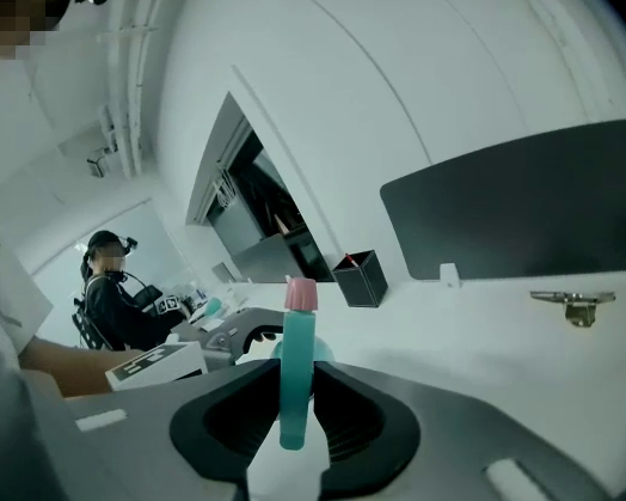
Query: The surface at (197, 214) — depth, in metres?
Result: ~2.055 metres.
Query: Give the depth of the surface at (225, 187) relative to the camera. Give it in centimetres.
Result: ~145.2 centimetres.
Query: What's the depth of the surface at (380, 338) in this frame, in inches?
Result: ~12.7 inches.
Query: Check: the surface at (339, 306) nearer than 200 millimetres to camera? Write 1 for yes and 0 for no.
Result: 0
